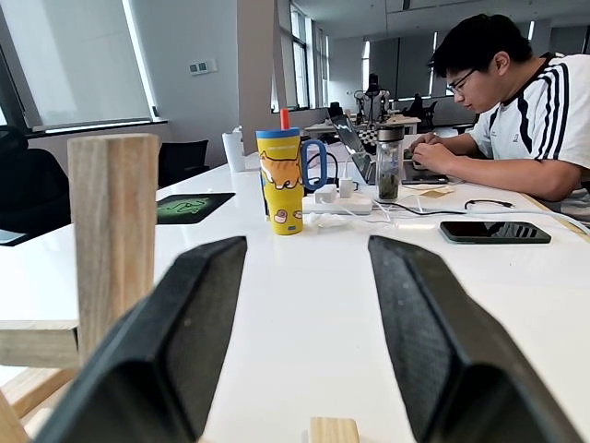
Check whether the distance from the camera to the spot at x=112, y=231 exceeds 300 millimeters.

No.

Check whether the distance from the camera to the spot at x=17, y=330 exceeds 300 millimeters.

No.

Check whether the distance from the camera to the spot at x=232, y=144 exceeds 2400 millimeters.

No.

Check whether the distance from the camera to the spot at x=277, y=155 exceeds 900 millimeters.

No.

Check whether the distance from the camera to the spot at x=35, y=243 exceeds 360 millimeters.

Yes.

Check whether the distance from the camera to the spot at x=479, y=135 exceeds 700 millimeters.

Yes.

